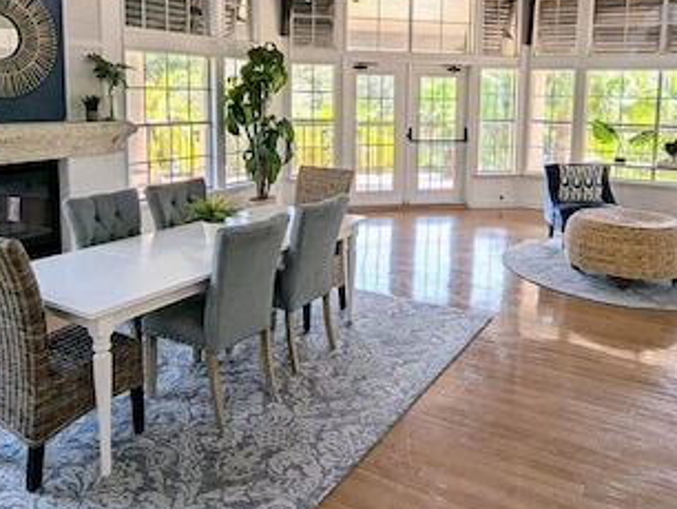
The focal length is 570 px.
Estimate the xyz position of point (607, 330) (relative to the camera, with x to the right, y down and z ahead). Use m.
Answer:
(1.81, 0.47, 3.95)

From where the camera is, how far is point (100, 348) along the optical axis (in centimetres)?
234

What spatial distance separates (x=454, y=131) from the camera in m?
7.49

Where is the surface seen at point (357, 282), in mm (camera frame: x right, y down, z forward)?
(168, 174, 4859)

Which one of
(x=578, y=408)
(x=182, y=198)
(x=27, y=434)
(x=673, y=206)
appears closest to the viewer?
(x=27, y=434)

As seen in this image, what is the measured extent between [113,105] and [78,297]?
9.78 ft

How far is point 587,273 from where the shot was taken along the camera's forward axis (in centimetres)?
500

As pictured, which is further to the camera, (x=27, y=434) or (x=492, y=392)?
(x=492, y=392)

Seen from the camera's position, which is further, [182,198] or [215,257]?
[182,198]

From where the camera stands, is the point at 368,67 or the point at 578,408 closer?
the point at 578,408

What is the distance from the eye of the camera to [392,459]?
8.79 feet

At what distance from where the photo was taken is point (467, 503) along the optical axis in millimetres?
2419

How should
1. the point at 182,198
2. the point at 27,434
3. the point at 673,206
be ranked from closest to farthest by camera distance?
the point at 27,434 → the point at 182,198 → the point at 673,206

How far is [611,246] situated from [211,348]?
328 centimetres

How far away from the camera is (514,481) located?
2.53 m

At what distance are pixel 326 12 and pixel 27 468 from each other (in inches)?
229

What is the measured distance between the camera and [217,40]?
5719 mm

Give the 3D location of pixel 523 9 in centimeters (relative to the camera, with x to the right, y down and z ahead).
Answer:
(247, -327, 708)

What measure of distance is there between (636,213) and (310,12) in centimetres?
430

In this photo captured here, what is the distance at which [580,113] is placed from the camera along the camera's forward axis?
23.4 feet

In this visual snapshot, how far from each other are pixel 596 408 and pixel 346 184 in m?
2.03

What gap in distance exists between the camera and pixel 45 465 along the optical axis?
8.64ft

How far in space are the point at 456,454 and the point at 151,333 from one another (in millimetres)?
1541
